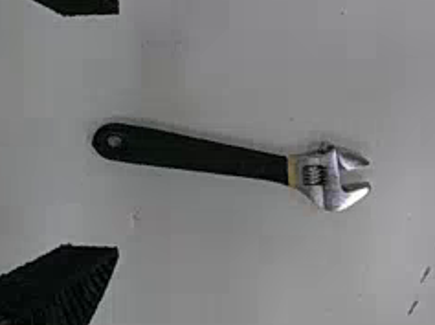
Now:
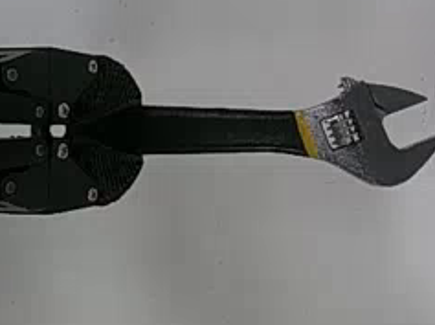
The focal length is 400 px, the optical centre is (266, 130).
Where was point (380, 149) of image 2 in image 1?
moved
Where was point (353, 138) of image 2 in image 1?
moved
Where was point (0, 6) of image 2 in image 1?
[40, 139]
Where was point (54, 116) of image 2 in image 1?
moved
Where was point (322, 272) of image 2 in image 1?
out of view
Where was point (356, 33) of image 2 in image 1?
[368, 218]
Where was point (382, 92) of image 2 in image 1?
moved
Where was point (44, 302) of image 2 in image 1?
out of view
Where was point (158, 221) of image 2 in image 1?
out of view
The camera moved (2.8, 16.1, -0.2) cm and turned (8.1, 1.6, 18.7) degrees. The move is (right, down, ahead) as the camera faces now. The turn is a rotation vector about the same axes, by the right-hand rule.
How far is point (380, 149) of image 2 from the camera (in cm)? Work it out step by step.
Match in image 1: it moved, so can't triangulate
Depth ≈ 17.5 cm
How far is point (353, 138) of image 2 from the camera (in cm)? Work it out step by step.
Match in image 1: it moved, so can't triangulate
Depth ≈ 17.6 cm
